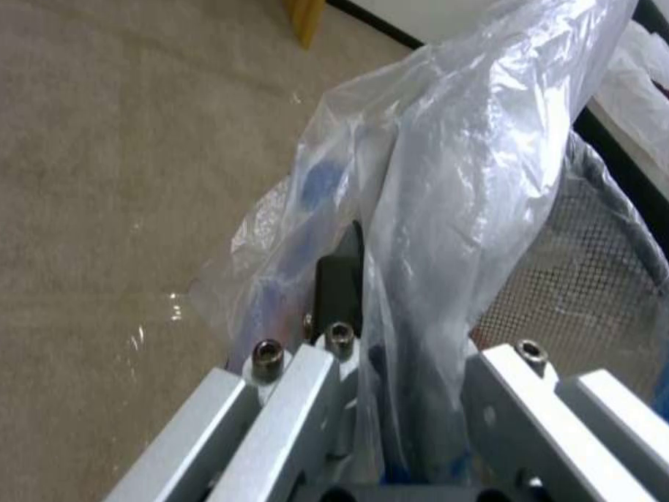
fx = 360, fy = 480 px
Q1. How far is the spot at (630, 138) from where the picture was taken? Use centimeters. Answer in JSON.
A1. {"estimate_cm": 170.7}

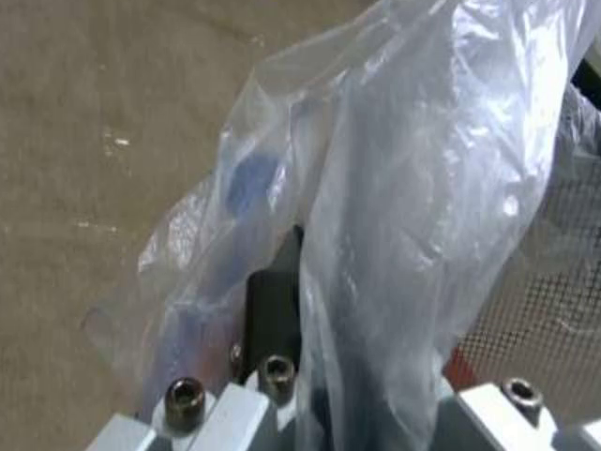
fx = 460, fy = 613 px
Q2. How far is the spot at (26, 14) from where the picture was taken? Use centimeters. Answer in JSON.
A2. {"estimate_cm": 83.4}

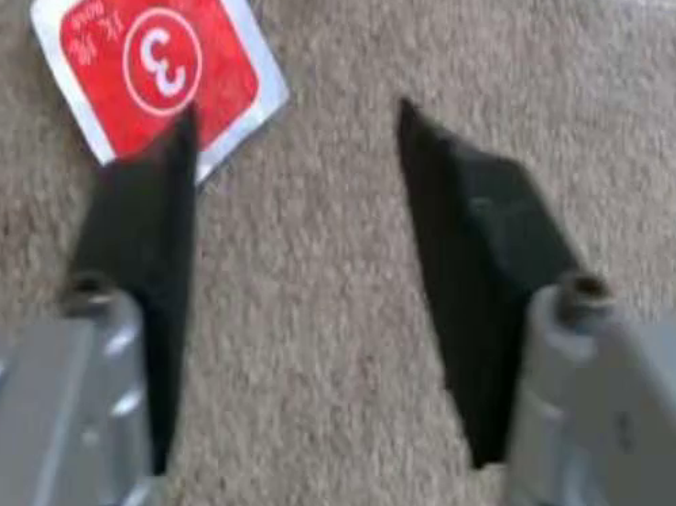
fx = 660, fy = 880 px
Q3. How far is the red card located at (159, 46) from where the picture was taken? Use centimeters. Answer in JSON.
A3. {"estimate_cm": 17.5}

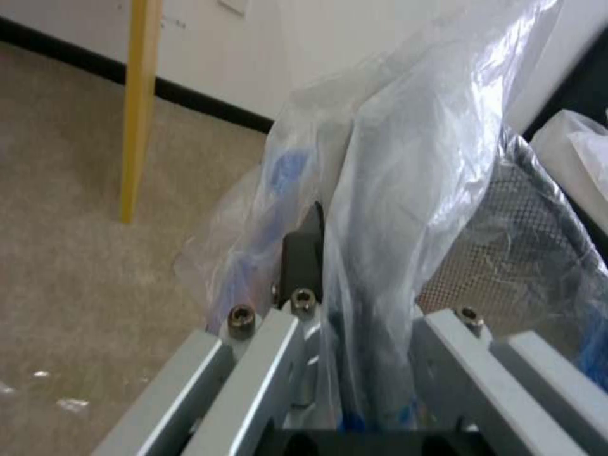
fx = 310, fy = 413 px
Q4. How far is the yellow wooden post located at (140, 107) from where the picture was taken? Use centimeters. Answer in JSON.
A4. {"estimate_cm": 57.6}

